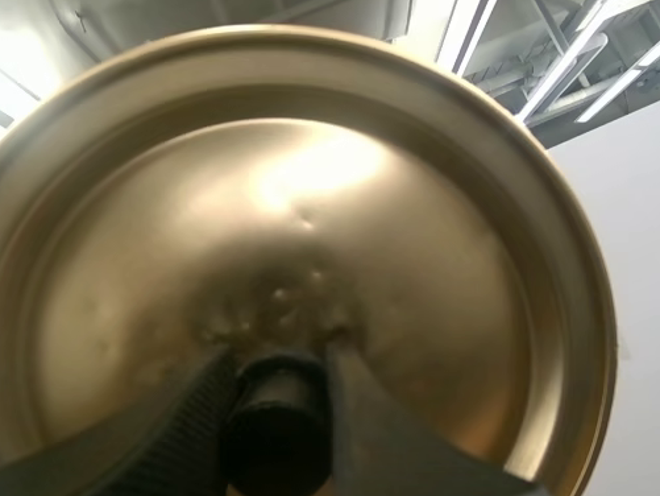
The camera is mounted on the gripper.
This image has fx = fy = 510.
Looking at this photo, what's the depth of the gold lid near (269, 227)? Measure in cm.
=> Approx. 13.7 centimeters.
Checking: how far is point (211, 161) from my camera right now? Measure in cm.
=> Approx. 13.7 centimeters.
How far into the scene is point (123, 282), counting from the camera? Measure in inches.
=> Approx. 5.4 inches.
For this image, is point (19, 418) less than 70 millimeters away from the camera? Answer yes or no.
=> No.
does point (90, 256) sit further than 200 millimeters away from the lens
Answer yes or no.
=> No.
